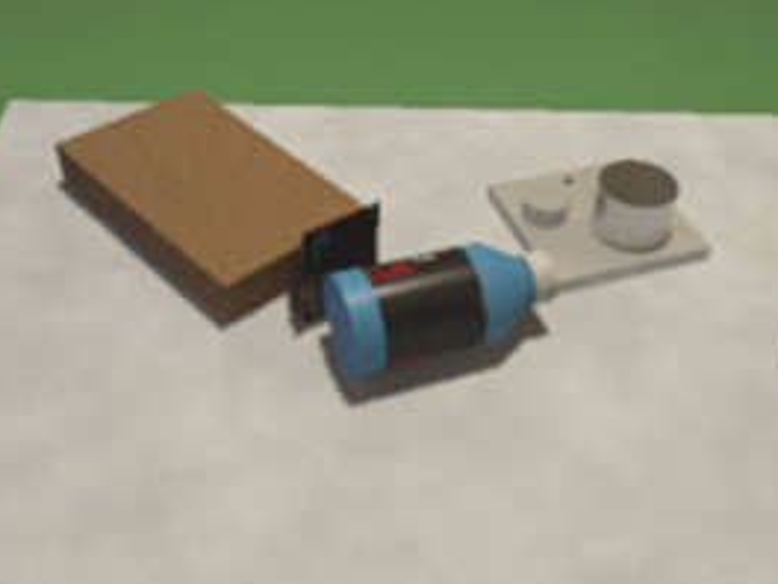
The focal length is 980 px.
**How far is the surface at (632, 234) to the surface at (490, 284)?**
13 centimeters

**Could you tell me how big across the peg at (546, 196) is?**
3 centimeters

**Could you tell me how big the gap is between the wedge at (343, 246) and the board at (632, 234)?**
10 centimeters

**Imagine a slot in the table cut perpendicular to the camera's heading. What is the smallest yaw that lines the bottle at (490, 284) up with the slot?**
21°

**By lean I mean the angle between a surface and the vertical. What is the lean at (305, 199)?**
90°

